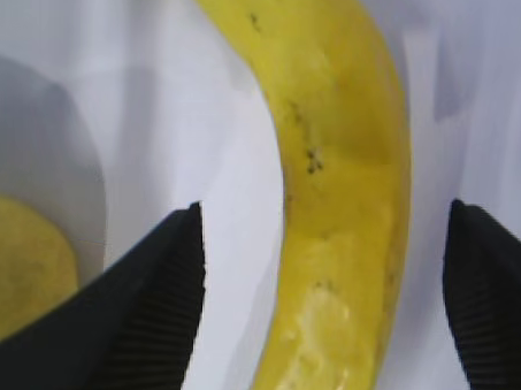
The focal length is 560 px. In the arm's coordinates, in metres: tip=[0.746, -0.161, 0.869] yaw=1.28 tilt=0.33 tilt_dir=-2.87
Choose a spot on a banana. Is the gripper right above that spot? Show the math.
Banana: pixel (330, 182)
Spot straight below the gripper: (327, 230)
Error right in the picture ≈ 0.001 m
Error up in the picture ≈ 0.012 m
Picture right, in the arm's axes = (cos(yaw), sin(yaw)) = (cos(1.28), sin(1.28)) = (0.287, 0.958)
Picture up, in the arm's axes = (-sin(yaw), cos(yaw)) = (-0.958, 0.287)
Move = error right × picture right + error up × picture up = 0.001 × (0.287, 0.958) + 0.012 × (-0.958, 0.287) = (-0.011, 0.004) m
Goal = tip + move = (0.746, -0.161) + (-0.011, 0.004) = (0.735, -0.157) m
Distance to move = √((-0.011)² + 0.004²) = 0.012 m
Lined up (within 0.02 m)? 0.012 < 0.02, so yes
